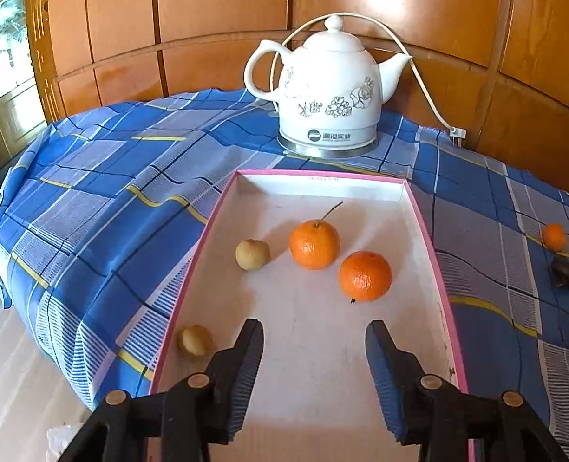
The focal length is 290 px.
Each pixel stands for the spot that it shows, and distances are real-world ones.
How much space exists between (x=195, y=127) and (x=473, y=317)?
51.1cm

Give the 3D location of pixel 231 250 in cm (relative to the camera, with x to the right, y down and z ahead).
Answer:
(-4.8, 1.7, 25.4)

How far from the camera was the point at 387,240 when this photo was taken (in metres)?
0.257

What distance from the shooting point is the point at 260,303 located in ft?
0.701

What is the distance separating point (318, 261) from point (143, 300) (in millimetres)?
152

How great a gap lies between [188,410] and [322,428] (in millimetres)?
119

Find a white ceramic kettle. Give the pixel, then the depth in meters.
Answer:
[330, 91], 0.321 meters

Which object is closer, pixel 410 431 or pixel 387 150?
pixel 410 431

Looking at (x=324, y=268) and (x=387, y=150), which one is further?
(x=387, y=150)

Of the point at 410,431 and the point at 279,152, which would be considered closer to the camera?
the point at 410,431

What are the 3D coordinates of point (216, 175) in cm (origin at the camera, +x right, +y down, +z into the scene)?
(-8.4, -6.8, 34.2)

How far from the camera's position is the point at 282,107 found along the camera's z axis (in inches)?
14.82

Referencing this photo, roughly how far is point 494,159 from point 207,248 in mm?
512

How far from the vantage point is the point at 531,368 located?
5.73 inches

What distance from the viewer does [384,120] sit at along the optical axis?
1.596 ft

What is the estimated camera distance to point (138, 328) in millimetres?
200

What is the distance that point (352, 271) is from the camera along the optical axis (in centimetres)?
19.7

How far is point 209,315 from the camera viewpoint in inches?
8.11
